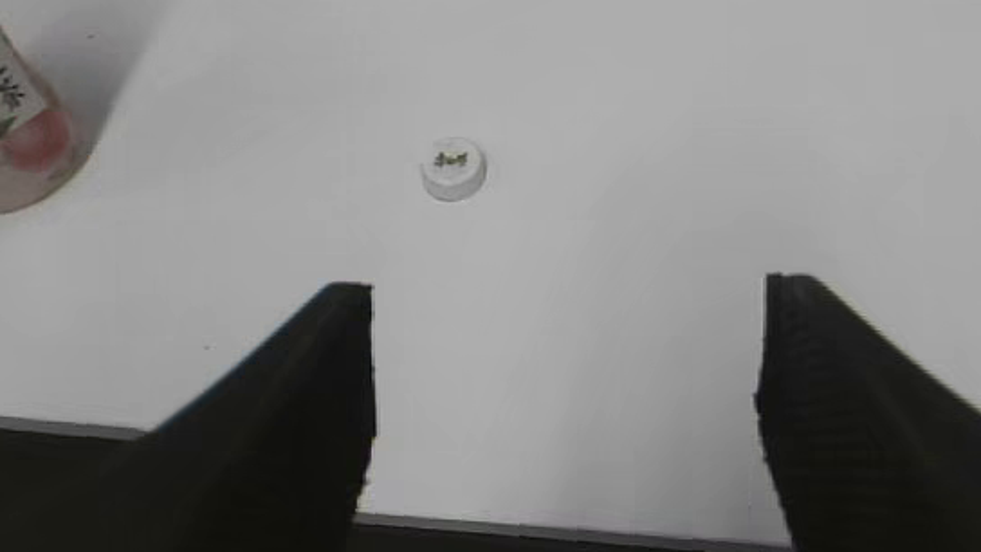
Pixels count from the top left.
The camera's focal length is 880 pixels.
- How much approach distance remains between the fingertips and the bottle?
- Around 25.4 centimetres.
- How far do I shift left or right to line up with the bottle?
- 22.0 centimetres to the left.
